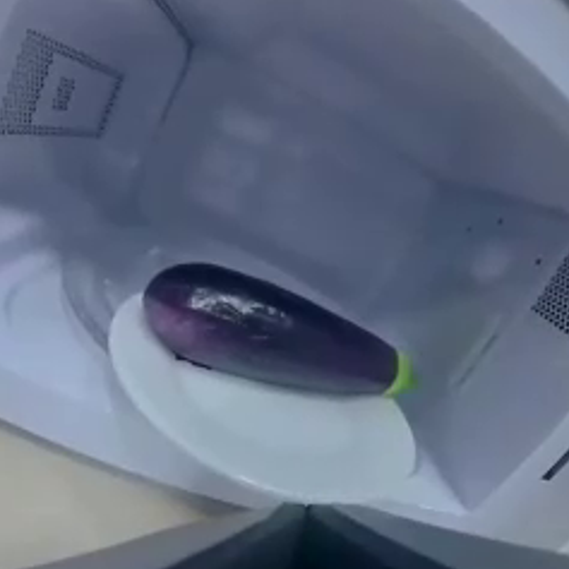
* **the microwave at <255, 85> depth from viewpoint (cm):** 29.0
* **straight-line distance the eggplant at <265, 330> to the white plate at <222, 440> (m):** 0.047
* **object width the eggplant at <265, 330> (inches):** 1.5
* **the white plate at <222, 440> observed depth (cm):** 13.4
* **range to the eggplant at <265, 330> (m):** 0.145
